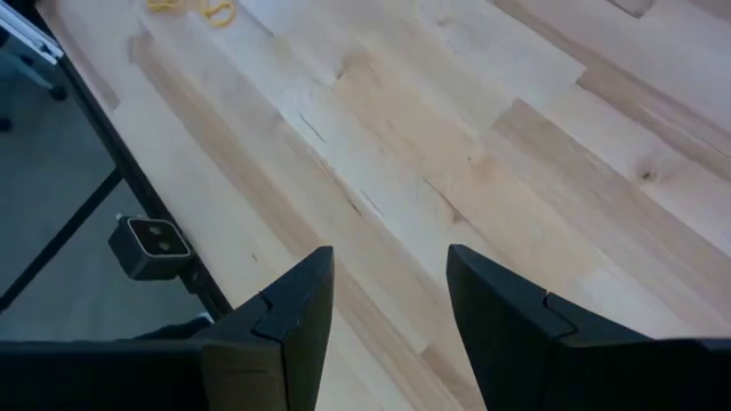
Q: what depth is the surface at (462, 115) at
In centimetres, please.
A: 28 centimetres
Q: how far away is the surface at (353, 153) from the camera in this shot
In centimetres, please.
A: 30 centimetres
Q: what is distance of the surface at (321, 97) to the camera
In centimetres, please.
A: 32 centimetres
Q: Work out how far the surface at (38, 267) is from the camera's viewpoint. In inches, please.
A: 64 inches
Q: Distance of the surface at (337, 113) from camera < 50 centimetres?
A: Yes
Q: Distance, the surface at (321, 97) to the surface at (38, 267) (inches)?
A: 77 inches
